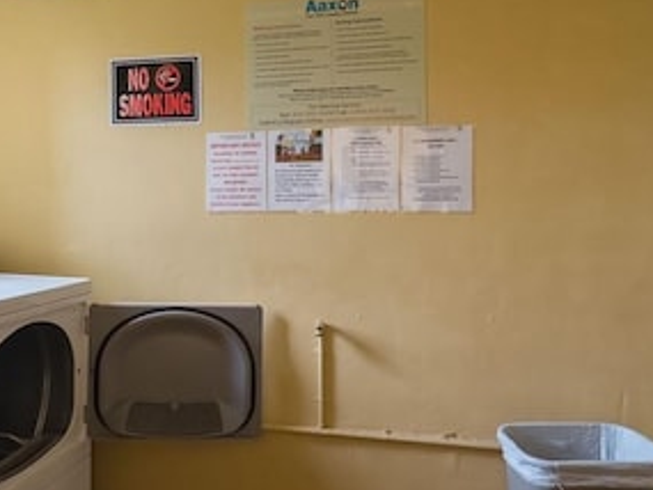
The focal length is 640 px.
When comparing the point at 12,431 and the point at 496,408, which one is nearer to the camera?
the point at 12,431

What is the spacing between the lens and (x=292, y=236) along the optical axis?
2233mm

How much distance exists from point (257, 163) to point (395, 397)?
902 millimetres

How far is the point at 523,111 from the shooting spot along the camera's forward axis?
2216 millimetres

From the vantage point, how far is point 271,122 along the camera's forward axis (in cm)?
221

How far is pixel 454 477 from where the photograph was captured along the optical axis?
2263 millimetres

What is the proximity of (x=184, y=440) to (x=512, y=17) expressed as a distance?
5.69ft

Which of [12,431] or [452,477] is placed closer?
[12,431]

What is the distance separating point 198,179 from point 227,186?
0.36 feet

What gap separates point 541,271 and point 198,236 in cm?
110

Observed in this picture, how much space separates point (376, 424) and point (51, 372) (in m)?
1.09

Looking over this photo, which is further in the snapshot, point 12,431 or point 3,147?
point 3,147

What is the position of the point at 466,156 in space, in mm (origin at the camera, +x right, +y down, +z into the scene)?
(409, -281, 2218)

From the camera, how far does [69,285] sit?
1.91m

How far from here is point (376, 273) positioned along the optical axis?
224 cm

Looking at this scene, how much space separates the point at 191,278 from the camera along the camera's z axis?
224 centimetres

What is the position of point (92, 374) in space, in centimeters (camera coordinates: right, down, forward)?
(-80, 44, 208)

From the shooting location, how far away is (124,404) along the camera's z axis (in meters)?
2.18

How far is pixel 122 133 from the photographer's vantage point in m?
2.22

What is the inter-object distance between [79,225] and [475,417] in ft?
4.90

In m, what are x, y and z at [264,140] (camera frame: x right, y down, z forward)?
(-0.23, -0.36, 2.22)
